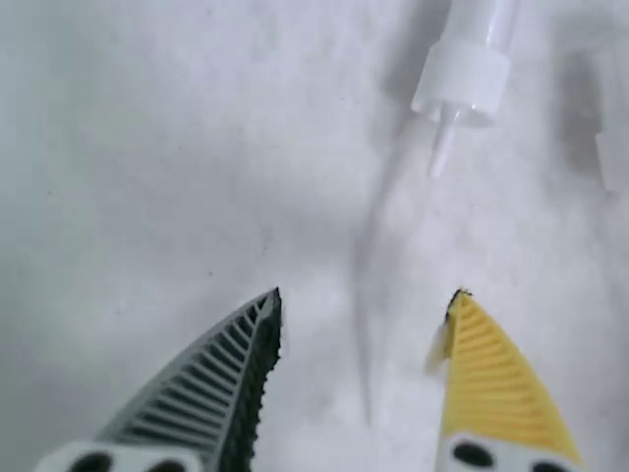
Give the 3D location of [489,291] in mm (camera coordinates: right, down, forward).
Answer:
(55, 17, 140)

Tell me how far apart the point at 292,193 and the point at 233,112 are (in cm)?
3.1

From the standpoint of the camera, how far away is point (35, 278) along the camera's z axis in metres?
0.147

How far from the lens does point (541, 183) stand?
0.135 meters

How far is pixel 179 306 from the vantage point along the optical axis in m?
0.146

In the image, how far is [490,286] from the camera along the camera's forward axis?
14.0 centimetres

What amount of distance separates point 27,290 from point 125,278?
34 mm

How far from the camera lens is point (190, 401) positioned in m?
0.086

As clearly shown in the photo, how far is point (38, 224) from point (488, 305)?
5.77 inches

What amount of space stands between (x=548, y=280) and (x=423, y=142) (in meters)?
0.058

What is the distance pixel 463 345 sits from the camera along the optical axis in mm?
112

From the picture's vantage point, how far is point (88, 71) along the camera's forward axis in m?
0.137

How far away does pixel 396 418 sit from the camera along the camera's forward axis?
0.147 m

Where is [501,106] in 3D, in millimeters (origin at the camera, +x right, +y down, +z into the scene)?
(55, -39, 133)

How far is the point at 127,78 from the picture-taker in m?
0.137

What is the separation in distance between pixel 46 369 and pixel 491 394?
140 mm

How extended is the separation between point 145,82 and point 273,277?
72 mm

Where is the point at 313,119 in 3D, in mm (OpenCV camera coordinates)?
(-1, -36, 136)
